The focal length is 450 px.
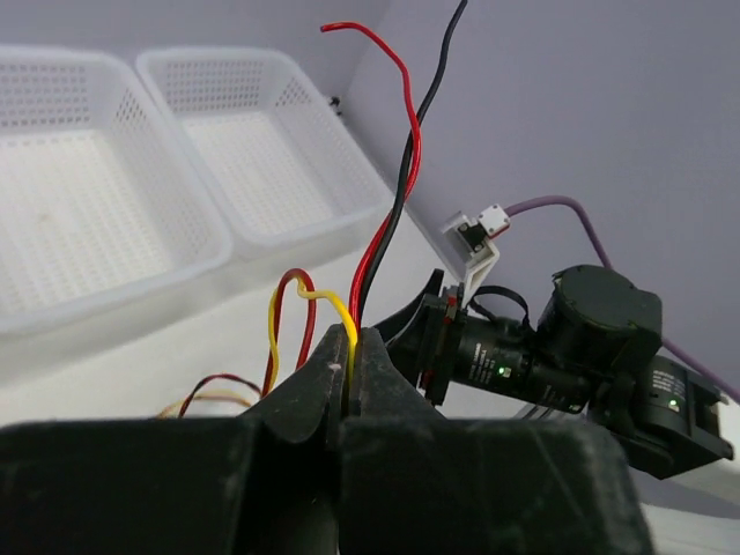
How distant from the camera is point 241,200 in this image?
0.697 m

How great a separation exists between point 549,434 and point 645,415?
33.2 cm

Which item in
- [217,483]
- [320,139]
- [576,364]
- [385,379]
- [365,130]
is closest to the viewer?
[217,483]

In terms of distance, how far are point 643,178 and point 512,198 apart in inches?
7.95

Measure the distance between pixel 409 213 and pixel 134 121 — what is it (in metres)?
0.487

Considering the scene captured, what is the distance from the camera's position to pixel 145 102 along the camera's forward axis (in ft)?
1.922

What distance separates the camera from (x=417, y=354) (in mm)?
321

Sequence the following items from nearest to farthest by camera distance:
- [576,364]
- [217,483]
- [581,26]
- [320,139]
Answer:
[217,483], [576,364], [581,26], [320,139]

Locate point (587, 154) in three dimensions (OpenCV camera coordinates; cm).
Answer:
(31.3, -18.9, 65.5)

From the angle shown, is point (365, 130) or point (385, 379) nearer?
point (385, 379)

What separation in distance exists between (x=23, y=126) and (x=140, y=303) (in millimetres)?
284

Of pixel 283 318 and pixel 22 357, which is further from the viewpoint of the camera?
pixel 283 318

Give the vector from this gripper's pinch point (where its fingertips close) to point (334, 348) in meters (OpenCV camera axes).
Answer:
(-0.004, 0.000, -0.033)

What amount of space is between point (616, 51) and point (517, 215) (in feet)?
0.894

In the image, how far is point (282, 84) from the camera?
78.3 centimetres

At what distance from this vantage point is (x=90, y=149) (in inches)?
24.41

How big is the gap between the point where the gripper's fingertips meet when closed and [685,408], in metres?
0.286

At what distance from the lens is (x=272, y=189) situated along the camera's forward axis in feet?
2.419

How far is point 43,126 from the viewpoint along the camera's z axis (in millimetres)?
596

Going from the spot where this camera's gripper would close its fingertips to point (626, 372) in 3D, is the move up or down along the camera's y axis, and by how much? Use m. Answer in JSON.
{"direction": "down", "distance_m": 0.045}

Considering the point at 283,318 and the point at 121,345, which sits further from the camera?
the point at 283,318

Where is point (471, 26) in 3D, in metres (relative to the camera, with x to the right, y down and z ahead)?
(0.156, -0.412, 0.717)

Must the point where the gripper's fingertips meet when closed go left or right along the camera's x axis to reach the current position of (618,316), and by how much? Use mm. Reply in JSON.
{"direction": "right", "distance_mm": 164}

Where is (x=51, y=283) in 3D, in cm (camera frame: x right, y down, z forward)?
(-36.8, 0.0, 51.2)

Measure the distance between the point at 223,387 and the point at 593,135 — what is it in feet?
1.996

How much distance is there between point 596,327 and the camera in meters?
0.286

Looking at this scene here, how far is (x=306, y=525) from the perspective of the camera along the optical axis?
2.45 inches
